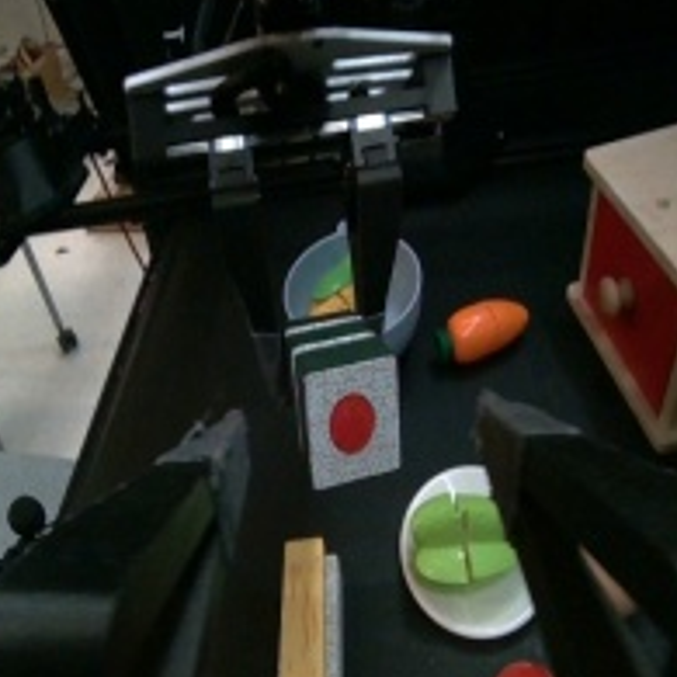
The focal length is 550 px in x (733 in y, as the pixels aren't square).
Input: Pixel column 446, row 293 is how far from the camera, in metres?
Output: 0.576 m
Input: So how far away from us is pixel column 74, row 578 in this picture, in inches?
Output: 3.0 in
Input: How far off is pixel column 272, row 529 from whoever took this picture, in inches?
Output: 16.5 in
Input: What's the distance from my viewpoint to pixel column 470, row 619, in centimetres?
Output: 34.4 cm
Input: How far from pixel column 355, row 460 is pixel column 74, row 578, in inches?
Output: 5.0 in
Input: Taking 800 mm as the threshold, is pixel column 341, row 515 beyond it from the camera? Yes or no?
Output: No
